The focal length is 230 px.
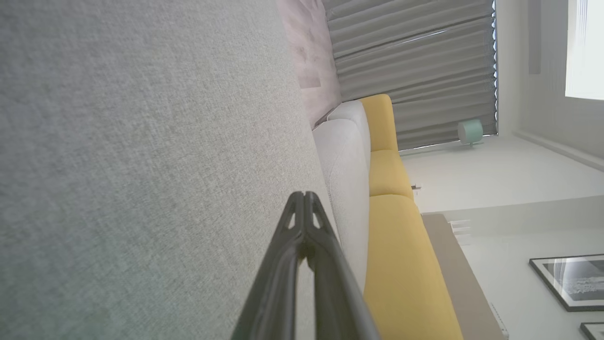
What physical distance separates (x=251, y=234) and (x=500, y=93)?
13.115 ft

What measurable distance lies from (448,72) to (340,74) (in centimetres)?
144.4

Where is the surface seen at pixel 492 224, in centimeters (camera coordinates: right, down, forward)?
(151.7, 34.5, 178.5)

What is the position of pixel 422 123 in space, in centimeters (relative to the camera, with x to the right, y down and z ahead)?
(177.2, -84.5, 337.4)

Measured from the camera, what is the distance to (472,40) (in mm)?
2833

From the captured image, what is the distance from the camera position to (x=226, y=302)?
0.512ft

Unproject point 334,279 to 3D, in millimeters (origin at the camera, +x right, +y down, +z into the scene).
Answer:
(9, 28, 64)

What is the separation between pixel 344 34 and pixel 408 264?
3.209m

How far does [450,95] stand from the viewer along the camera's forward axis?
3.139 metres

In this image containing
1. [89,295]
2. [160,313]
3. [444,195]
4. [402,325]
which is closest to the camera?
[89,295]

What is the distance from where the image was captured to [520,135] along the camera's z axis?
9.751 ft

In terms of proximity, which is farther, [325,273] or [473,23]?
[473,23]

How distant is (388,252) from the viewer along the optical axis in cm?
114.2

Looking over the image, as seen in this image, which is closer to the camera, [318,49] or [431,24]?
[318,49]

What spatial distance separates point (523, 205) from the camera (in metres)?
1.672

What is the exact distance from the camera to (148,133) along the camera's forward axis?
0.398 ft

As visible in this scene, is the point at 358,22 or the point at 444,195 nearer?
the point at 444,195

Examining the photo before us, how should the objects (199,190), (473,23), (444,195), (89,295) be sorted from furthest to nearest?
(473,23)
(444,195)
(199,190)
(89,295)

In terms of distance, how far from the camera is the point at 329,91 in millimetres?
2565

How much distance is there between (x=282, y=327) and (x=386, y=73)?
3.728 metres

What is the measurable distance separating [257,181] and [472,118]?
3.946 meters

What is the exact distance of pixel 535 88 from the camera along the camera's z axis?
2.547 metres

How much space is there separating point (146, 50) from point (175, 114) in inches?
1.45
